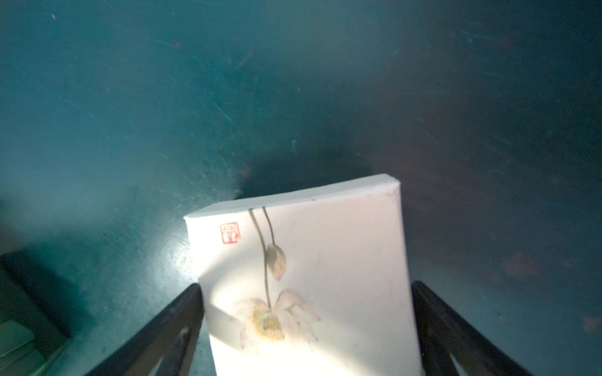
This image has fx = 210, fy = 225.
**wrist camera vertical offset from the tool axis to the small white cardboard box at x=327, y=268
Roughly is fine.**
up 3 centimetres

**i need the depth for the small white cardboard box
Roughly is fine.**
about 7 centimetres

